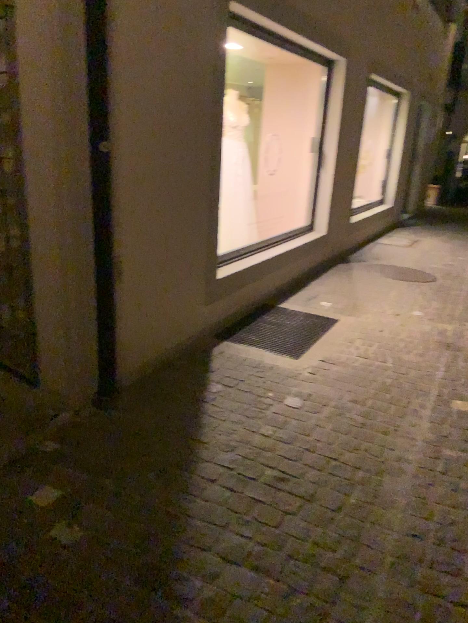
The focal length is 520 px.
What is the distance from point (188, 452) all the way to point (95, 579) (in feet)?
2.38

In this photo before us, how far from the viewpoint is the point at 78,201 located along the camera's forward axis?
86.9 inches

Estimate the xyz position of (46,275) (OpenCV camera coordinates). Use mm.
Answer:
(-917, -146, 2545)

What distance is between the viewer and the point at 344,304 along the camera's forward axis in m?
4.38

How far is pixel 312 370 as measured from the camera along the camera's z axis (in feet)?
10.3

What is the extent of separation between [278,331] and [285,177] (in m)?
1.61

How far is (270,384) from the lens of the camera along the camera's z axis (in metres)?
2.94

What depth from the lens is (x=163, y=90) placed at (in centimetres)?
255

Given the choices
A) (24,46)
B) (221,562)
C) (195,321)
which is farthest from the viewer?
(195,321)

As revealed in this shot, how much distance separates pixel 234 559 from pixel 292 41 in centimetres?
370

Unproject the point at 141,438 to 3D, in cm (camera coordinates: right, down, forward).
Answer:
(-41, 60, 234)

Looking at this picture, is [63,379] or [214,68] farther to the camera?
[214,68]

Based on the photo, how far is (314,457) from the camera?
2289 millimetres

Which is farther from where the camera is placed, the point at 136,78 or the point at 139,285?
the point at 139,285

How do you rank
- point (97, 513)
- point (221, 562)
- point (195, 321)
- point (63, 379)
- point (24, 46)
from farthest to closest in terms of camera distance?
1. point (195, 321)
2. point (63, 379)
3. point (24, 46)
4. point (97, 513)
5. point (221, 562)

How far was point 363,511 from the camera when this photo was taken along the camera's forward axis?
78.1 inches

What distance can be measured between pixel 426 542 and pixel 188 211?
202 cm

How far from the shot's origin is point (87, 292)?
7.70 feet

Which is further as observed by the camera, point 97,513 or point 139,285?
point 139,285

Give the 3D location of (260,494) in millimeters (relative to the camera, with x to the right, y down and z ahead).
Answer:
(109, 745, 2035)

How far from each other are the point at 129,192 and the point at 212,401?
1.14 meters

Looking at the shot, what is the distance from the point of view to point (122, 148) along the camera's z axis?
7.80 feet

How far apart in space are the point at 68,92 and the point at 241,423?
65.3 inches
